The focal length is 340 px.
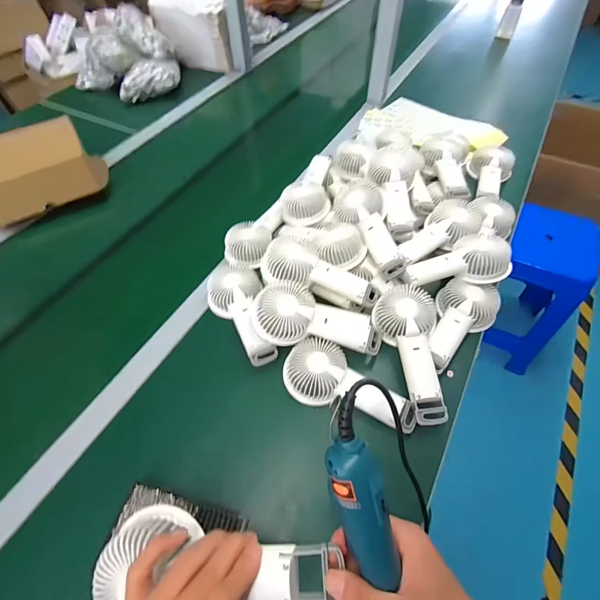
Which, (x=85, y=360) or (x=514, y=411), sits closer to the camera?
(x=85, y=360)

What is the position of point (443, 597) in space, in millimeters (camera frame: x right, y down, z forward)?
(105, 219, 251)

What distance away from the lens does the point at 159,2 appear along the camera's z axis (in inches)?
37.33

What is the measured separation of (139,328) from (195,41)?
2.703 ft

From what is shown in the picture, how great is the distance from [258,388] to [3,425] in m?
0.438

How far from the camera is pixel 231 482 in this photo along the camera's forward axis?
21.78 inches

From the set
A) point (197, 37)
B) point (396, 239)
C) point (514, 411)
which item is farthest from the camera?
point (514, 411)

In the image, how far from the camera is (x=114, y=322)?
749mm

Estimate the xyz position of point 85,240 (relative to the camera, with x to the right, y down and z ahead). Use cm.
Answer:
(-46.8, -13.0, 74.8)

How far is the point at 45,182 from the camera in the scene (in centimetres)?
65.4

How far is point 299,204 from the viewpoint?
2.006 ft

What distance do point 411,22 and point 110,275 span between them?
1.651m

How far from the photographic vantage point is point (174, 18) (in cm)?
93.7

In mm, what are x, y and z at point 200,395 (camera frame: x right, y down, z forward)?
(-158, 151, 543)

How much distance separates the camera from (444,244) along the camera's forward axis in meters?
0.563

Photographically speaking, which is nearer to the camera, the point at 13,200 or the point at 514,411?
the point at 13,200

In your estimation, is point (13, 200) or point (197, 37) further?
point (197, 37)

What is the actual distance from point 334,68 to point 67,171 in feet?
4.346

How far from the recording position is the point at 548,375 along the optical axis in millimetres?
1187

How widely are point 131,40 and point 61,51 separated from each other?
879mm

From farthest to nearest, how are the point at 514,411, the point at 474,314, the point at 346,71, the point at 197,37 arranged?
the point at 346,71, the point at 514,411, the point at 197,37, the point at 474,314

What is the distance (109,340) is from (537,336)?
119.8 cm

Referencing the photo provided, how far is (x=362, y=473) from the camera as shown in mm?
239
